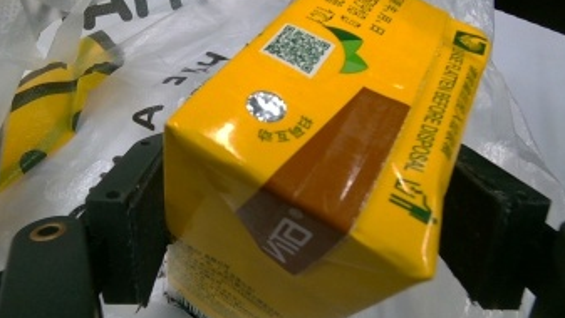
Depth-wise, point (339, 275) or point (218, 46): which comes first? Looks like point (339, 275).
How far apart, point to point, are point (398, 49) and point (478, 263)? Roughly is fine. approx 2 inches
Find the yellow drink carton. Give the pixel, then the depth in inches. (305, 159), 2 inches
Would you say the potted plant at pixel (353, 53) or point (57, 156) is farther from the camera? I'd need a view that shows the potted plant, and this one doesn't.
